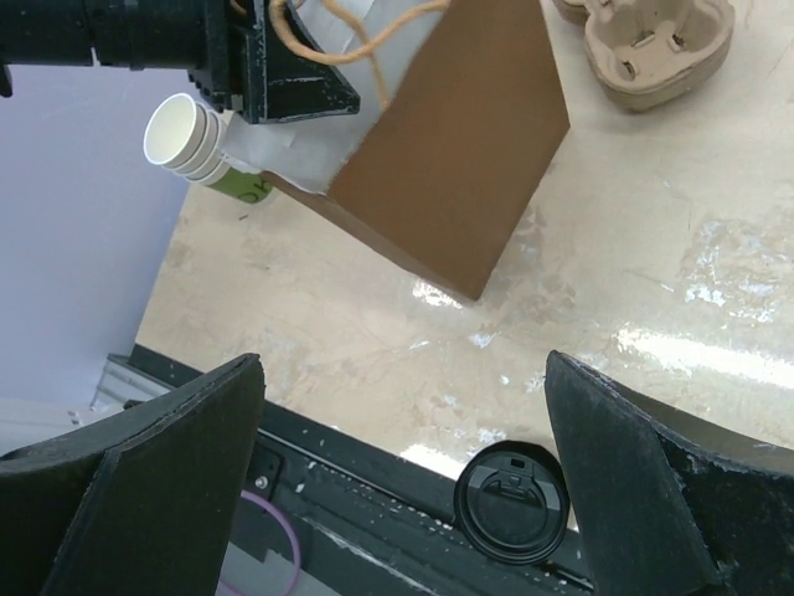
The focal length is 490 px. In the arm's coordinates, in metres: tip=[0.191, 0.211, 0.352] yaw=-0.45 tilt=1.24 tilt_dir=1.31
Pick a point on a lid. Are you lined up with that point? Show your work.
Lid: at (511, 496)
Where the gripper would land if it went straight down: (587, 430)
Offset right in the image ≈ -0.058 m
Offset up in the image ≈ -0.054 m
Image right, in the arm's axes = (cos(yaw), sin(yaw)) = (cos(-0.45), sin(-0.45)) = (0.900, -0.435)
Image up, in the arm's axes = (-sin(yaw), cos(yaw)) = (0.435, 0.900)
Move = offset right × image right + offset up × image up = -0.058 × (0.900, -0.435) + (-0.054) × (0.435, 0.900) = (-0.076, -0.023) m
Target = tip + move = (0.191, 0.211) + (-0.076, -0.023) = (0.115, 0.188) m
Length of the move = √((-0.076)² + (-0.023)²) = 0.079 m
Lined up (within 0.02 m)? 0.079 ≥ 0.02, so no
